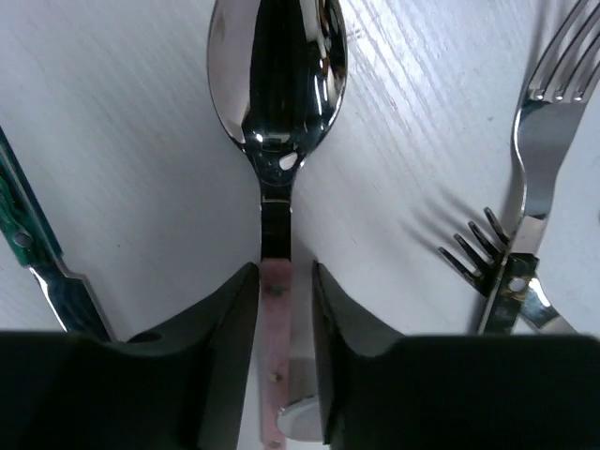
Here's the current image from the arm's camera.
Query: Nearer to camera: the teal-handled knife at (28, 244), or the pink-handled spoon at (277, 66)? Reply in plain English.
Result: The pink-handled spoon, it seems.
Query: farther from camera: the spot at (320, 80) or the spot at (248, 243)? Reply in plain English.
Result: That's the spot at (248, 243).
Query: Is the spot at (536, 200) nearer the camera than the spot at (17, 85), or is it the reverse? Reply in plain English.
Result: the spot at (17, 85)
